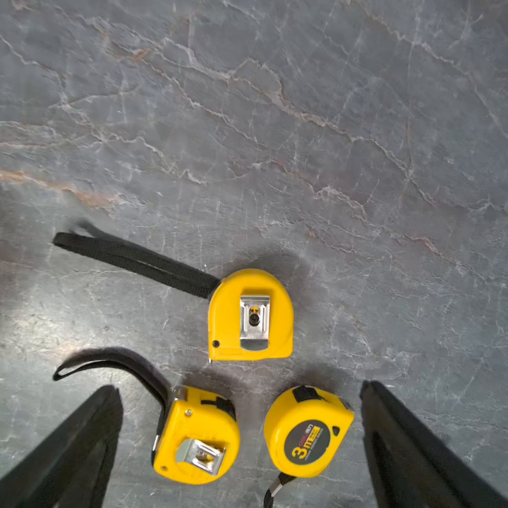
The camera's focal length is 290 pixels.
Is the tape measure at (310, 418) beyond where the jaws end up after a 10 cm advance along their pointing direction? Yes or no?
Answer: No.
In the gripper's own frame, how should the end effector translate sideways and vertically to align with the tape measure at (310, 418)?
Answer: 50 mm to the right, 104 mm down.
